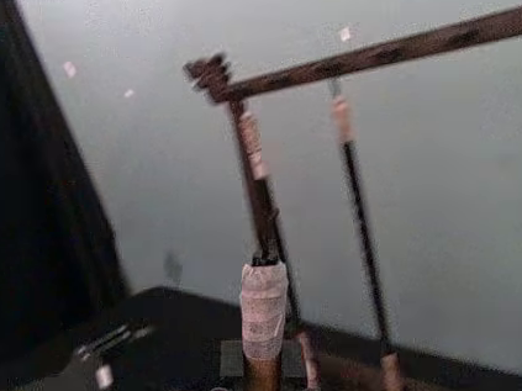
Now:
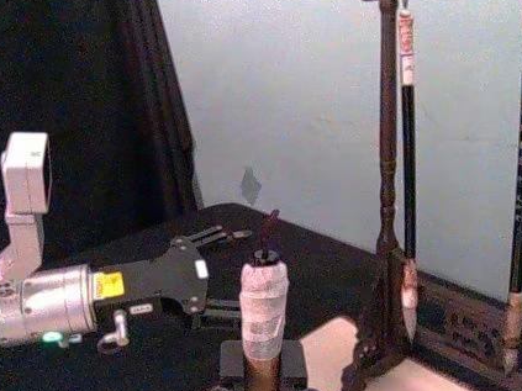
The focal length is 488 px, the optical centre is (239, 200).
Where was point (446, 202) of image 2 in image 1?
[344, 263]
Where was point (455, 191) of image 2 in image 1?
[350, 252]
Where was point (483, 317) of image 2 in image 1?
[371, 383]
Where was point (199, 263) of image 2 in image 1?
[101, 371]
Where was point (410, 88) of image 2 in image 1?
[261, 181]
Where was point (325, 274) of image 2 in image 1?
hidden
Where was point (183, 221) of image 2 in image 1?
[110, 314]
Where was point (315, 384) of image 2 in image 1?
out of view
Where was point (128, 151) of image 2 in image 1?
[48, 250]
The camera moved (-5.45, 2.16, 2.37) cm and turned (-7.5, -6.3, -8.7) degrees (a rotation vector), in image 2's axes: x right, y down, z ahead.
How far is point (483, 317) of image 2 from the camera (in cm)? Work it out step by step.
Match in image 1: (371, 383)
Lens distortion: small
Corrected for the turn = (371, 383) rotated by (7.5, 6.3, 8.7) degrees = (399, 339)
Shift in x = 399 - 483 = -84 px
Pixels from centre = 399 - 239 = 160 px
Depth = (focal length × move right - pixels from centre × move ahead) / shift = (488 × (-5.45) - 160 × 2.37) / (-84) = (-2659.6 - 379.2) / (-84) = -3038.8 / (-84) = 36.2 cm
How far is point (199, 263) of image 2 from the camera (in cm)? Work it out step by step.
Match in image 1: (101, 371)
Lens distortion: small
Corrected for the turn = (101, 371) rotated by (7.5, 6.3, 8.7) degrees = (143, 282)
Shift in x = 143 - 199 = -56 px
Pixels from centre = 143 - 239 = -96 px
Depth = (focal length × move right - pixels from centre × move ahead) / shift = (488 × (-5.45) - (-96) × 2.37) / (-56) = (-2659.6 - (-227.52)) / (-56) = -2432.08 / (-56) = 43.4 cm
